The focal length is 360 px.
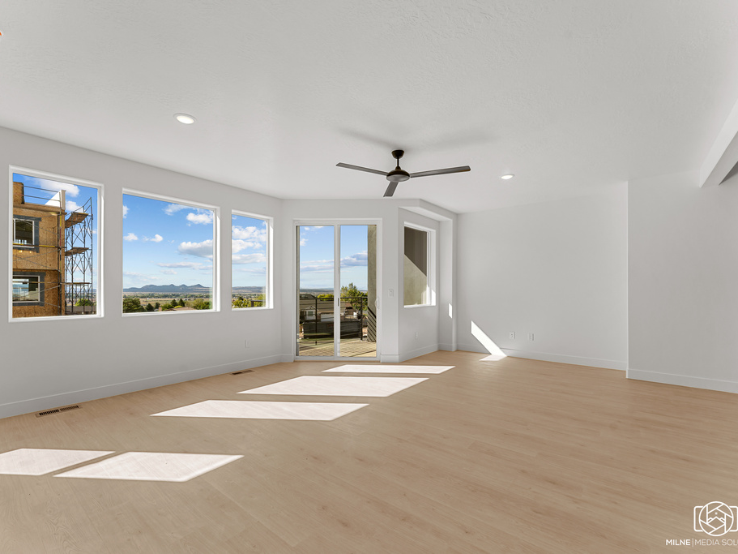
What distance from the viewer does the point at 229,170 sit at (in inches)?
185

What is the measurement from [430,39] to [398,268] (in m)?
4.20

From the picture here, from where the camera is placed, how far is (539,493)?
2.26m

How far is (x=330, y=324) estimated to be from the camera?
625 centimetres

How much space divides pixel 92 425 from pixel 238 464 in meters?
1.72

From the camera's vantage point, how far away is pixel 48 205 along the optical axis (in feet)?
12.6

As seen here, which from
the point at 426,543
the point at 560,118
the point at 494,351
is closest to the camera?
the point at 426,543

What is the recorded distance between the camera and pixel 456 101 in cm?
298

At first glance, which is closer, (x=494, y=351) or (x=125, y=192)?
(x=125, y=192)

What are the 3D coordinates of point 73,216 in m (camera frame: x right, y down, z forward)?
(-3.37, -0.68, 4.03)

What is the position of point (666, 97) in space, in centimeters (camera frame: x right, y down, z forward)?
(235, -141, 291)

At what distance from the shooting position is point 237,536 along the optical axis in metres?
1.83

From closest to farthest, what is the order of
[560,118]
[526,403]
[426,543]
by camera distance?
[426,543], [560,118], [526,403]

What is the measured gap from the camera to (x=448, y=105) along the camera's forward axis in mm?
3042

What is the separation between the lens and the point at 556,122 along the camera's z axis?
334 cm

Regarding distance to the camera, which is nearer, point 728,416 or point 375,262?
point 728,416

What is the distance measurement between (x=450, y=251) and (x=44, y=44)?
6.33 meters

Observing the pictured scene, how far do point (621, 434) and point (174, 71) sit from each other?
15.1 ft

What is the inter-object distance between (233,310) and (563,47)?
497 centimetres

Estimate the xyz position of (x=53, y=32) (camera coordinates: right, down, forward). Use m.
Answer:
(-1.91, -1.48, 2.14)

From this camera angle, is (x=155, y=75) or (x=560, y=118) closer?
(x=155, y=75)

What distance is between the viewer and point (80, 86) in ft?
8.86

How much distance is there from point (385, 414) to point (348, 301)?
9.24 feet
